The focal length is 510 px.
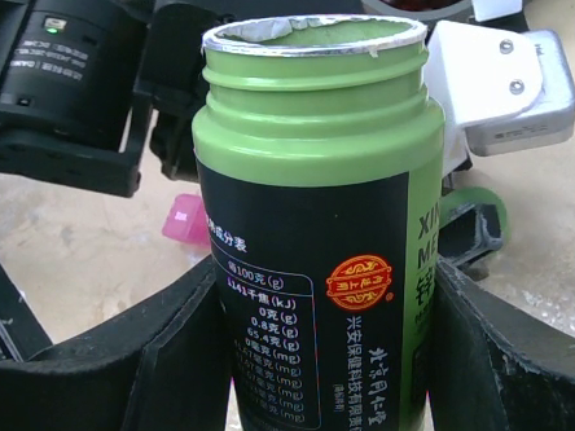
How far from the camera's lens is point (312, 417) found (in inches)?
4.21

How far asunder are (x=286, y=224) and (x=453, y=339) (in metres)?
0.05

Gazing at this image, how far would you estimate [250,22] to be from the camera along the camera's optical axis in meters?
0.10

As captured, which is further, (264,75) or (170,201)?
(170,201)

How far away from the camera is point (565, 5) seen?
0.38 meters

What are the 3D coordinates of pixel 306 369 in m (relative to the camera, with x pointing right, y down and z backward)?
(0.004, 0.030, -0.101)

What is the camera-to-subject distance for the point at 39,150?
20.0 cm

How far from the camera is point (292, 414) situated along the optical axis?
0.11 metres

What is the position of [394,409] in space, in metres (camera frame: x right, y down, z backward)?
(0.023, 0.042, -0.110)

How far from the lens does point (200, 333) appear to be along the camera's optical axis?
0.10 meters

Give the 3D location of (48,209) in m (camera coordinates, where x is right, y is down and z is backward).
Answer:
(-0.247, -0.007, -0.551)

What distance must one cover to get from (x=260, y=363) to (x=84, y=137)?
13.2 centimetres

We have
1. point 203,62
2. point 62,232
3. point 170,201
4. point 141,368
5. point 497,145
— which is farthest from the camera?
point 62,232

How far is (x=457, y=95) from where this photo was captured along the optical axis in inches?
7.38

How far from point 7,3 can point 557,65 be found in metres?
0.21

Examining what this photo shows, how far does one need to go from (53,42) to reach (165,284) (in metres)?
0.28

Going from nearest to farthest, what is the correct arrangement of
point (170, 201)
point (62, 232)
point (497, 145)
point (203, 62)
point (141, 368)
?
point (141, 368) → point (203, 62) → point (497, 145) → point (170, 201) → point (62, 232)

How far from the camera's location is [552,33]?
0.18m

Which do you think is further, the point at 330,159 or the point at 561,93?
the point at 561,93

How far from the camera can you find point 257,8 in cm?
15.5

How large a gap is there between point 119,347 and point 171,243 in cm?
38.7

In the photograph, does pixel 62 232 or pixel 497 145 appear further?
pixel 62 232

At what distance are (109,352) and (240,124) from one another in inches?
1.56
